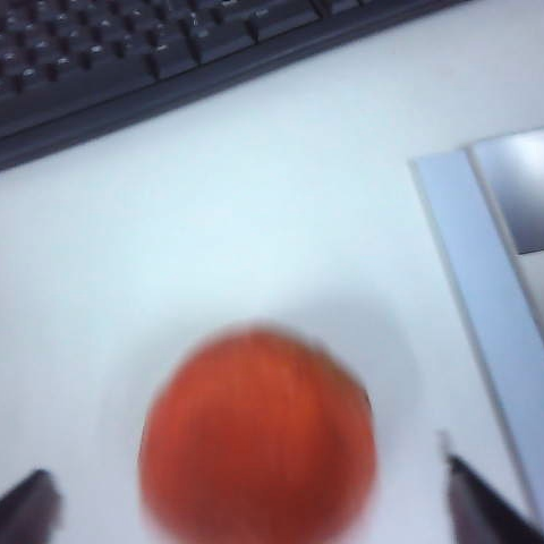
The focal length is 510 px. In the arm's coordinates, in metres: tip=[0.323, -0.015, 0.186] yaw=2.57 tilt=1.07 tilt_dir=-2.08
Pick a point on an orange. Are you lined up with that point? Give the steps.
Orange: pixel (258, 431)
Where the gripper would land if lowered vertically: (278, 514)
Error right in the picture ≈ -0.006 m
Error up in the picture ≈ 0.020 m
Picture right, in the arm's axes = (cos(yaw), sin(yaw)) = (cos(2.57), sin(2.57)) = (-0.841, 0.541)
Picture up, in the arm's axes = (-sin(yaw), cos(yaw)) = (-0.541, -0.841)
Move = error right × picture right + error up × picture up = -0.006 × (-0.841, 0.541) + 0.020 × (-0.541, -0.841) = (-0.006, -0.020) m
Target = tip + move = (0.323, -0.015) + (-0.006, -0.020) = (0.317, -0.035) m
Length of the move = √((-0.006)² + (-0.020)²) = 0.021 m
Lined up (within 0.02 m)? 0.021 ≥ 0.02, so no
